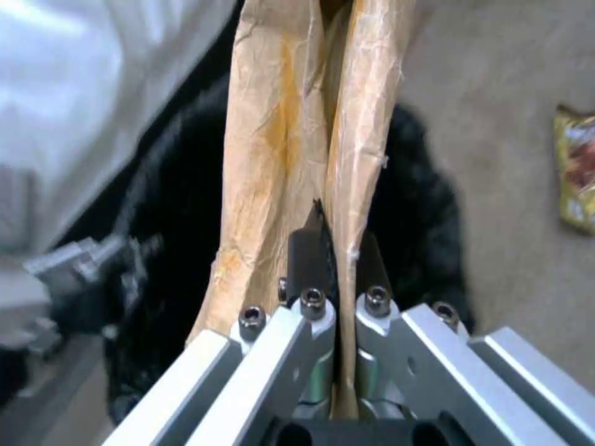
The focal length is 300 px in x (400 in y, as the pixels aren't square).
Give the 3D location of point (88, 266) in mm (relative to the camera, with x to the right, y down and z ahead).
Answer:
(-129, 20, 184)

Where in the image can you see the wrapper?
(298, 142)

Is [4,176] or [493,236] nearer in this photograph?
[4,176]

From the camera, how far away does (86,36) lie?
1.354ft

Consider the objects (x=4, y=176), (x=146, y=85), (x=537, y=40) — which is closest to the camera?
(x=4, y=176)

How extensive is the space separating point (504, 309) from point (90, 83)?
648mm

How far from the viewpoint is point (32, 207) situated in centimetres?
41.5

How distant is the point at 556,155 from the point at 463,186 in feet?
0.489

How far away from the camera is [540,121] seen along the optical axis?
56.8cm

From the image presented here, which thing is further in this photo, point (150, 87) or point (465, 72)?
point (465, 72)

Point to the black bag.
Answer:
(421, 229)

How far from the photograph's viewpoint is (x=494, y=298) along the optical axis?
45.4 cm

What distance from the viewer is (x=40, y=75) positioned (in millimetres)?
390

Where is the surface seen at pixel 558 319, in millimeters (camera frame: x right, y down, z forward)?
(358, 99, 413)

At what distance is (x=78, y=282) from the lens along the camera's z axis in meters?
0.179

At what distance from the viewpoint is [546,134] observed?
55.0 centimetres

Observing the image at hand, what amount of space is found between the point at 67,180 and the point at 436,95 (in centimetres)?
72.9

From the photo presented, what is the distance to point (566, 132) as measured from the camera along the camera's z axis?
0.523m

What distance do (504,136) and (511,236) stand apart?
0.178m
